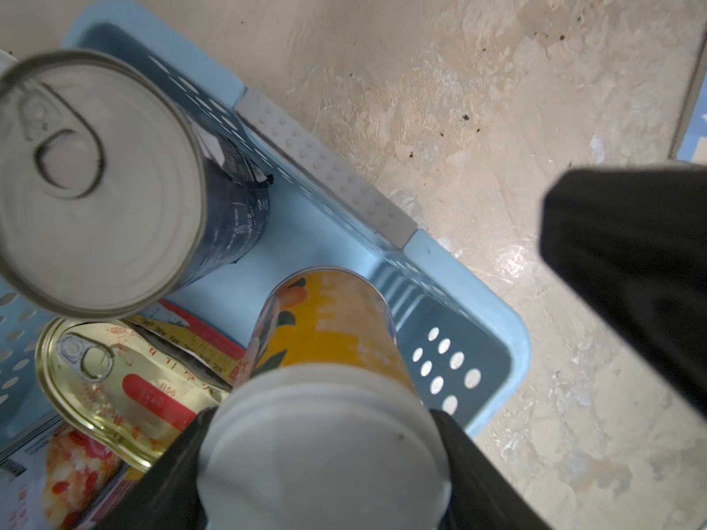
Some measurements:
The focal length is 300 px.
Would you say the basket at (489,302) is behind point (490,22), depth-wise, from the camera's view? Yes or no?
No.
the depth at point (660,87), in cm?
18.7 centimetres.
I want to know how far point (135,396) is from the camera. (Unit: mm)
150 millimetres.
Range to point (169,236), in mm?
76 millimetres.
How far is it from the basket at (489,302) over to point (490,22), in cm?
16.2 centimetres.
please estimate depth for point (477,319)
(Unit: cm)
11.1 centimetres.
